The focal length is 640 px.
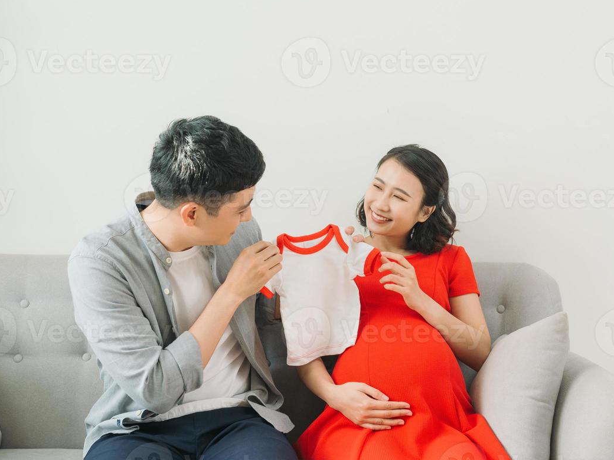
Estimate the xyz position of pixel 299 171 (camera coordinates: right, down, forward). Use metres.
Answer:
(-0.02, -0.20, 2.21)

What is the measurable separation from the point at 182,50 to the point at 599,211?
1.54 m

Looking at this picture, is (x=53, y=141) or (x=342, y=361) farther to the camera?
(x=53, y=141)

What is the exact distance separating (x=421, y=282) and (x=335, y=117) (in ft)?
2.20

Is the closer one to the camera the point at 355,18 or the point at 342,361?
the point at 342,361

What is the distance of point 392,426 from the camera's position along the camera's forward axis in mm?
1602

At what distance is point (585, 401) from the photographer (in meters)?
1.52

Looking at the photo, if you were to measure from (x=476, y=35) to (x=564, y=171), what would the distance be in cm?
56

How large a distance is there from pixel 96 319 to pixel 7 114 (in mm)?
1086

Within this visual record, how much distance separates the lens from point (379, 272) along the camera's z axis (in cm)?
186

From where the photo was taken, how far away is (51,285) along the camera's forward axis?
1.99m

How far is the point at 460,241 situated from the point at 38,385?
1419 mm

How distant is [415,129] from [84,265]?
118cm

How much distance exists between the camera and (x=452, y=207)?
7.18 feet

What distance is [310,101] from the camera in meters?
2.18

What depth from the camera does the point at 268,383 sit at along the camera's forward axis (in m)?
1.77

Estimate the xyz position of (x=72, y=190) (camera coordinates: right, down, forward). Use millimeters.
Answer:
(-805, -138, 2260)

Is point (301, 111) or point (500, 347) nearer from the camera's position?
point (500, 347)

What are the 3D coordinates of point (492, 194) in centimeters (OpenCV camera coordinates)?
(65, -12, 220)

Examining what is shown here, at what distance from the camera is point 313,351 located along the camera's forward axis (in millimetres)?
1771

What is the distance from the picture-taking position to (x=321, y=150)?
7.23 feet
